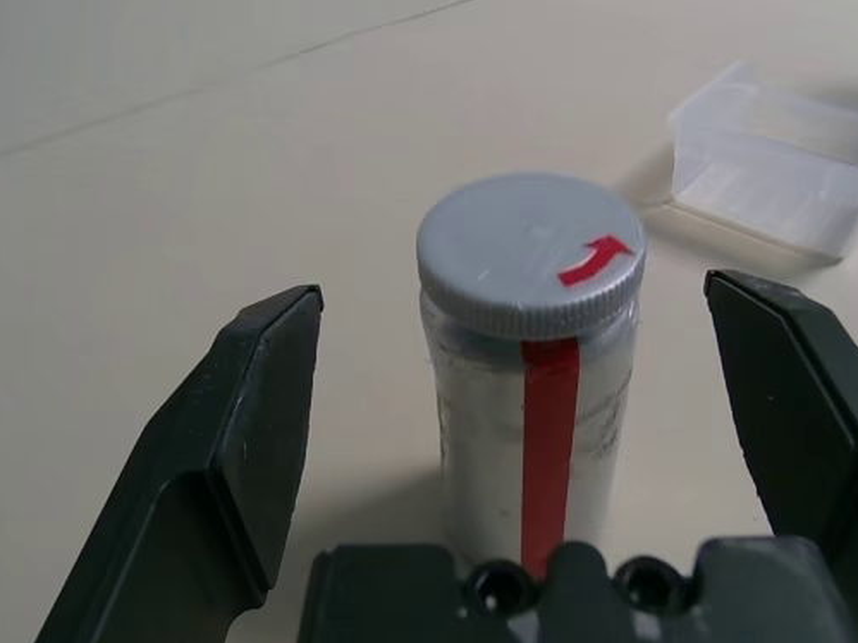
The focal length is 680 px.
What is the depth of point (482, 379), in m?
0.136
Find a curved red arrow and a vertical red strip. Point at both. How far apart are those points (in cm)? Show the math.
Curved red arrow: at (607, 248), depth ≈ 13.3 cm
Vertical red strip: at (551, 360), depth ≈ 13.0 cm
Offset in the image plane ≈ 2.4 cm
Depth offset = 13.3 − 13.0 = 0.3 cm
Distance = √(offset in the image plane² + depth offset²) = √(2.4² + 0.3²) = 2.4 cm
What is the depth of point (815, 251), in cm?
31.4
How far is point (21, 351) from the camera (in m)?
0.267
